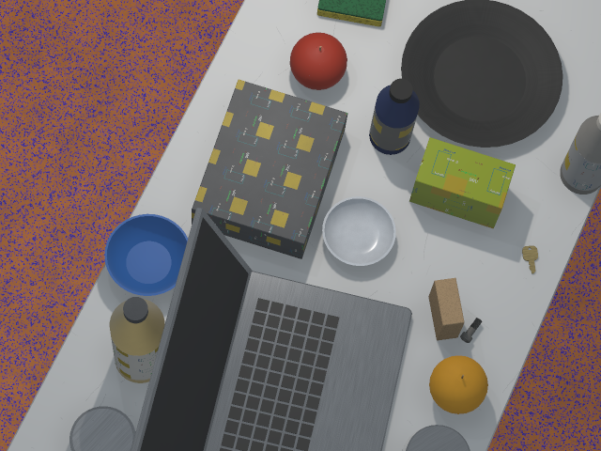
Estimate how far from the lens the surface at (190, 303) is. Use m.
2.32 metres
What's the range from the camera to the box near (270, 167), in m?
2.50 metres
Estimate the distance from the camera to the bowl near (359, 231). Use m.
2.54 metres
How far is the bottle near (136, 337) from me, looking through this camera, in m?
2.30 metres
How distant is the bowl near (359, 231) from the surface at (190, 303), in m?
0.32 metres
